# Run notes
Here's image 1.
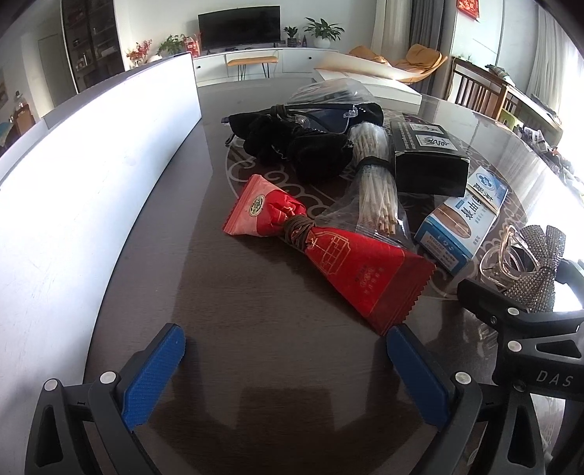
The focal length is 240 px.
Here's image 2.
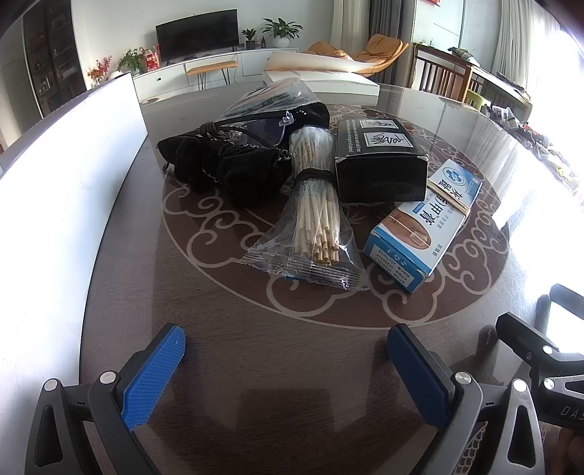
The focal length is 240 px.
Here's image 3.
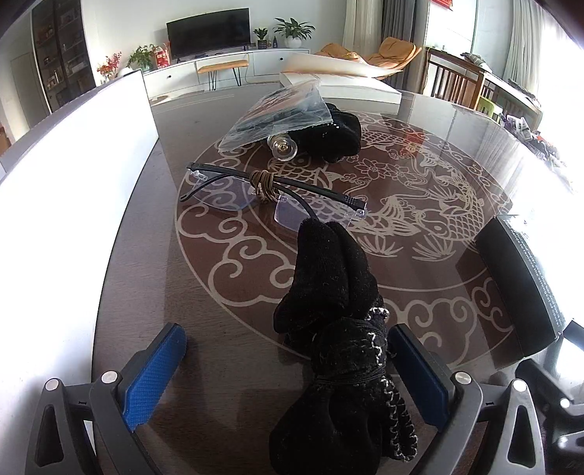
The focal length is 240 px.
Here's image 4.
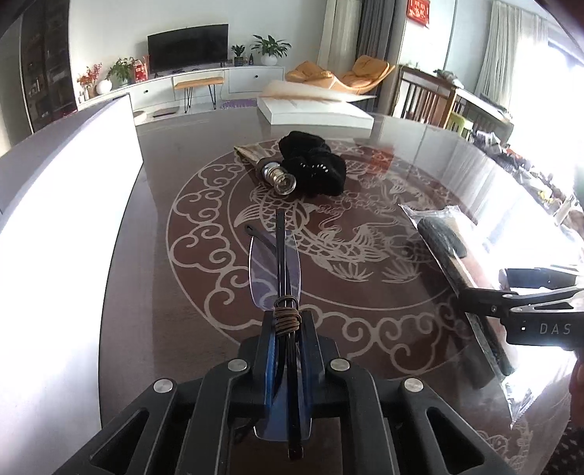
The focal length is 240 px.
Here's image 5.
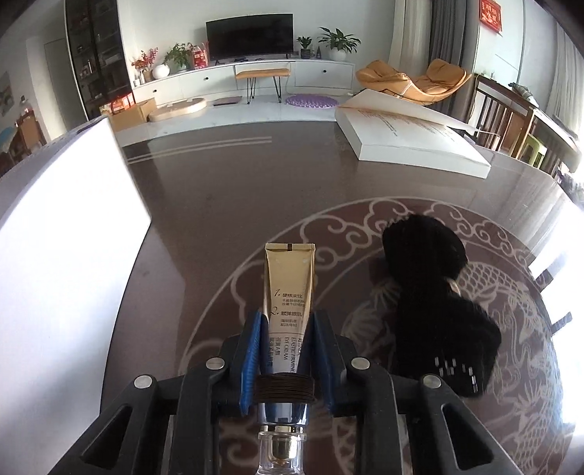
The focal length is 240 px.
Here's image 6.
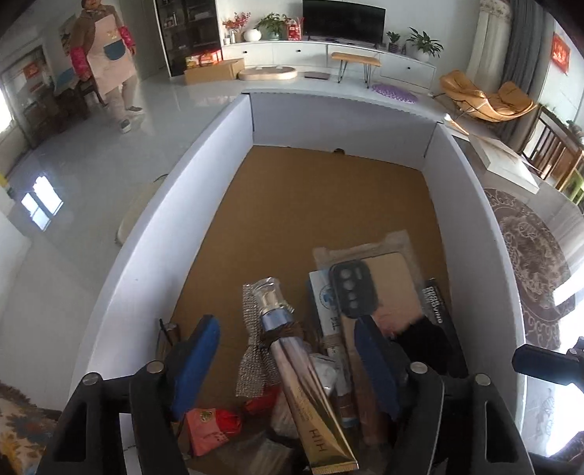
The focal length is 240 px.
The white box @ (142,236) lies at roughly 0.157m from the camera.
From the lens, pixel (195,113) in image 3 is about 0.310m away.
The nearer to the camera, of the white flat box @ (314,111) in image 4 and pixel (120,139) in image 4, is pixel (120,139) in image 4.
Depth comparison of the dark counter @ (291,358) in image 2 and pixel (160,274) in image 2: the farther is pixel (160,274) in image 2.
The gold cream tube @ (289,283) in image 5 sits 0.115m from the camera.
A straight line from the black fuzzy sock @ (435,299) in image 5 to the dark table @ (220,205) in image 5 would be 0.166m long.
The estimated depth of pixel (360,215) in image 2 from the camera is 0.165m.
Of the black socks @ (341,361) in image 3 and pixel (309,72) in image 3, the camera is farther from pixel (309,72) in image 3.
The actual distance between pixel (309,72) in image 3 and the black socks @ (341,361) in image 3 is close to 0.472m.
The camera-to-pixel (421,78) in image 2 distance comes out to 1.701m.
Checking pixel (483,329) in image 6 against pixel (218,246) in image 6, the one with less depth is pixel (483,329) in image 6.
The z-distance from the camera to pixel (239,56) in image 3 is 1.928m.
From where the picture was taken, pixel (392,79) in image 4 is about 1.863m away.
